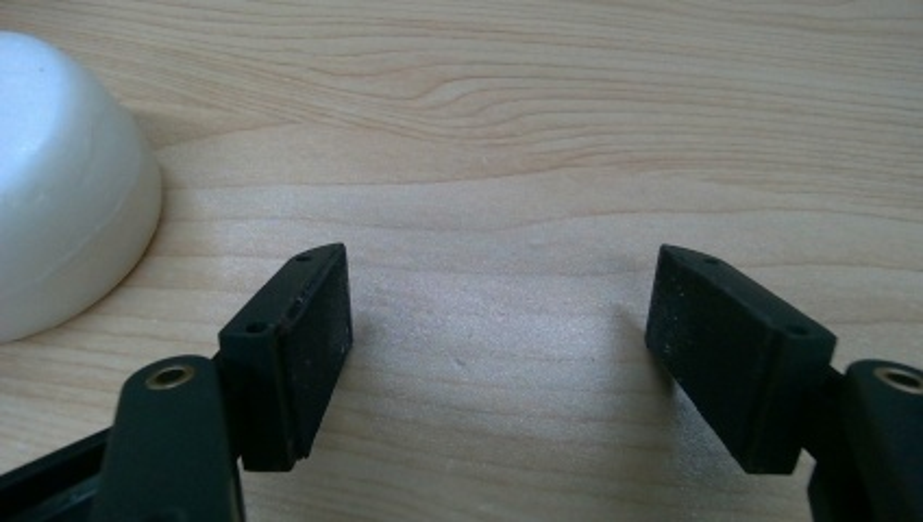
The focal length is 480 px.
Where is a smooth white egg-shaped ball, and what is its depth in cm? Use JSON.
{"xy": [79, 168], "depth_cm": 9.1}
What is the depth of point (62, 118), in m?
0.09
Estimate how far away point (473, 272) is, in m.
0.11
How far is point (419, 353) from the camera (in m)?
0.10
